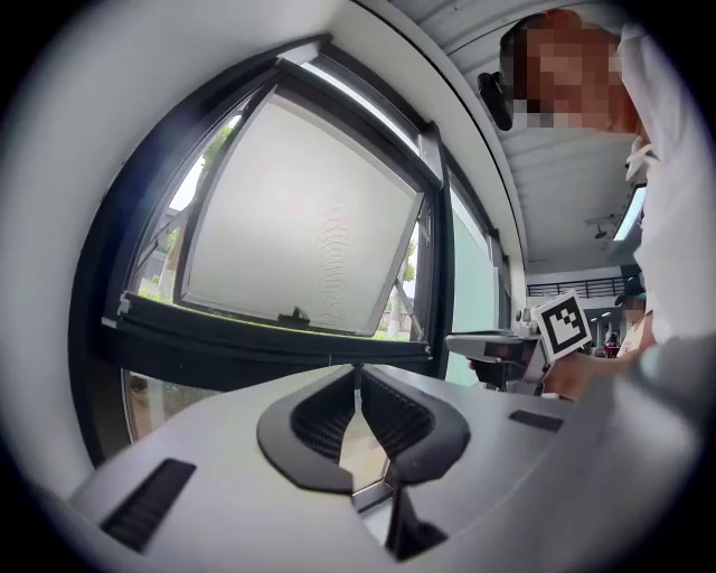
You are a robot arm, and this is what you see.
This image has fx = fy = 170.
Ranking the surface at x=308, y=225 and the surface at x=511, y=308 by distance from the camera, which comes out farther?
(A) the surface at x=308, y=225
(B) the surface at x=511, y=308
B
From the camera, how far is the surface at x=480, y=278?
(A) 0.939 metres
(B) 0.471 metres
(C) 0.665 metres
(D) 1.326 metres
D
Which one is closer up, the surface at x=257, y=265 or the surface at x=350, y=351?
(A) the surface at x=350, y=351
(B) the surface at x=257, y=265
A
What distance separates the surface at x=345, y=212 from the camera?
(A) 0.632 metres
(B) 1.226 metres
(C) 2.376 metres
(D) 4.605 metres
A
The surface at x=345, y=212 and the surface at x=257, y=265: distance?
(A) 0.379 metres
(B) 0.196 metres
A
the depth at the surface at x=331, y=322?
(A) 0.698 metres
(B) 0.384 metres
A
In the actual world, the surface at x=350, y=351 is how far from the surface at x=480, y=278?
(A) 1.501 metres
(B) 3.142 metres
A
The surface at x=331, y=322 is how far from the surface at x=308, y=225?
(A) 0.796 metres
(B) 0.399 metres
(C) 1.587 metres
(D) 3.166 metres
B
